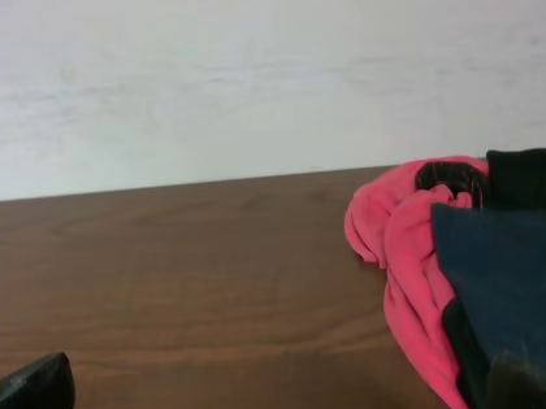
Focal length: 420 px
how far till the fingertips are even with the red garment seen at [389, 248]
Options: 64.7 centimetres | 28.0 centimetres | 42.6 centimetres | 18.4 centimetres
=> 28.0 centimetres
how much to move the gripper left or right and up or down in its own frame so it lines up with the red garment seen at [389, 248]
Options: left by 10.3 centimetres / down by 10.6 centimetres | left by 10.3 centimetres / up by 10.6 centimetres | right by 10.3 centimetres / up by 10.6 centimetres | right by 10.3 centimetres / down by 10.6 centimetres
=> right by 10.3 centimetres / down by 10.6 centimetres
